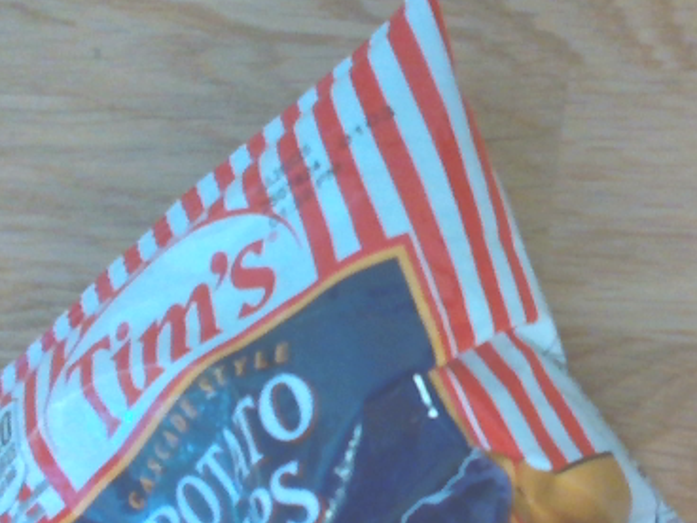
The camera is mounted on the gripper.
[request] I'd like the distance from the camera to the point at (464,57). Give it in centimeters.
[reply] Roughly 22.6 centimeters.
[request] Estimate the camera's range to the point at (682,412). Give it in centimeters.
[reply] Maybe 20.9 centimeters.
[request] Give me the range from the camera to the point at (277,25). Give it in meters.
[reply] 0.237 meters from the camera.
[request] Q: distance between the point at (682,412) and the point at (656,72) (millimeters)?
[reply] About 64 millimeters, straight-line.
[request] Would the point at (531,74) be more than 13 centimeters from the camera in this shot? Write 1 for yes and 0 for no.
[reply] 1
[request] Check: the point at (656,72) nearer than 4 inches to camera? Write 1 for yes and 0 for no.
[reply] 0
